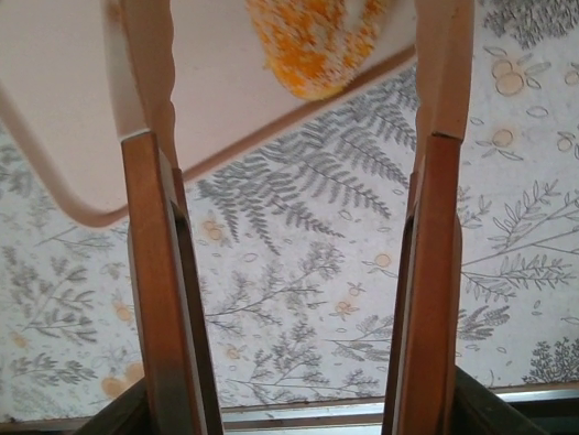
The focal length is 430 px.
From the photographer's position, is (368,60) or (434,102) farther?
(368,60)

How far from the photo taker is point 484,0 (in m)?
0.185

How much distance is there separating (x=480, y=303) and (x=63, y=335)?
0.330 metres

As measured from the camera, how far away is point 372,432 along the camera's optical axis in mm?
287

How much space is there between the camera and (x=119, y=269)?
12.26 inches

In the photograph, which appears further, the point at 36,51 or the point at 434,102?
the point at 36,51

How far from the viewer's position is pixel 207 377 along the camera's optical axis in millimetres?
75

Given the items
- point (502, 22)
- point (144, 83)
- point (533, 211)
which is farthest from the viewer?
point (533, 211)

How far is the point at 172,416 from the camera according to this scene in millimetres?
69

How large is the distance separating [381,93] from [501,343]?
0.154 metres

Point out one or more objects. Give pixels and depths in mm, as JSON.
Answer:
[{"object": "flowered tablecloth", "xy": [304, 301], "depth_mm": 270}]

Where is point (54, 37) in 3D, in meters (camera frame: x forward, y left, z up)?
(0.256, 0.138, 0.105)

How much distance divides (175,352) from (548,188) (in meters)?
0.197

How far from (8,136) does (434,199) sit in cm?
30.1

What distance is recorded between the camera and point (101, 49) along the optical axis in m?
0.249

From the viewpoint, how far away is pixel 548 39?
0.182 meters

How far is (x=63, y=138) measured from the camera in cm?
28.0

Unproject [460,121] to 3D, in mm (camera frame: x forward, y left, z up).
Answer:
(80, -32, 18)
